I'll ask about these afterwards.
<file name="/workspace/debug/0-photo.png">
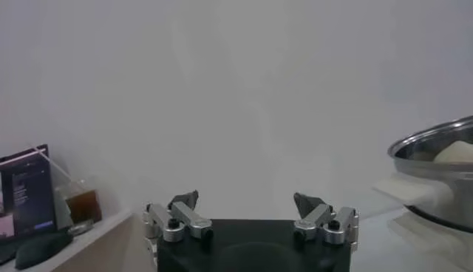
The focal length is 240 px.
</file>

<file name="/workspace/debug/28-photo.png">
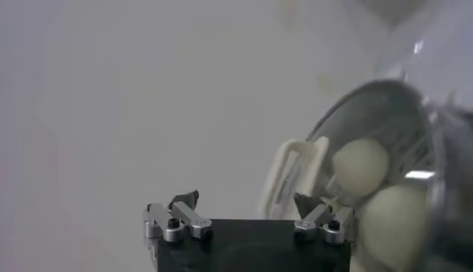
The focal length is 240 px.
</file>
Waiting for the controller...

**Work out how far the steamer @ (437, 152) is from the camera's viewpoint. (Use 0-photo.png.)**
390 mm.

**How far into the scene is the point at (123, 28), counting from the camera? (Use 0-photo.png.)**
656 mm.

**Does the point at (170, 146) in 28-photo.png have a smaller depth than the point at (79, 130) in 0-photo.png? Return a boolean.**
True

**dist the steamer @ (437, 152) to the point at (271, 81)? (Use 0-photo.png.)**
379 mm.

